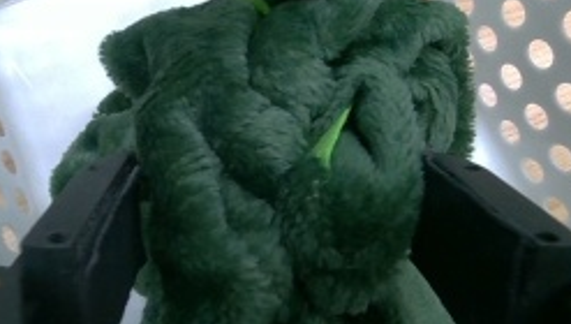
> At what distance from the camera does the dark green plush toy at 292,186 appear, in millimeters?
84mm.
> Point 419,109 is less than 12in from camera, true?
Yep.
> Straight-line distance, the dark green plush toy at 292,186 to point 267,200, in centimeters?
0.5cm.
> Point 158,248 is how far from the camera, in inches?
2.9in.
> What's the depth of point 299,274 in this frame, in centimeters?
8.6cm.
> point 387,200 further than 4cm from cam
Yep.
